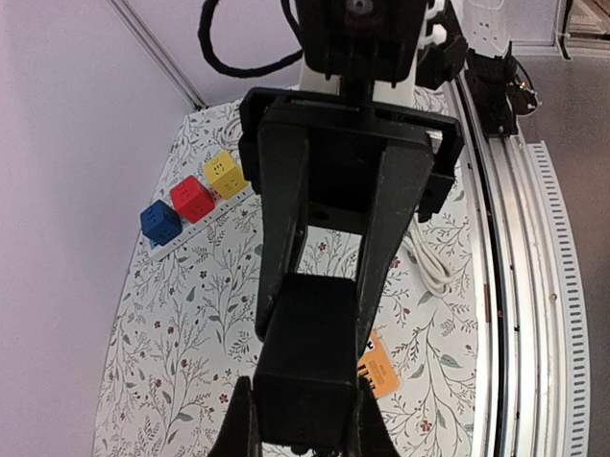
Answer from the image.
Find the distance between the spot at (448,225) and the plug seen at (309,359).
18.1 in

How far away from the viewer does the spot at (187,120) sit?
34.5 in

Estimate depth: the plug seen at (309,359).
3.1 in

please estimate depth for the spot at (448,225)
18.9 in

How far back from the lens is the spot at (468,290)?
16.8 in

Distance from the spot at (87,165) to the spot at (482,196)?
30.2 in

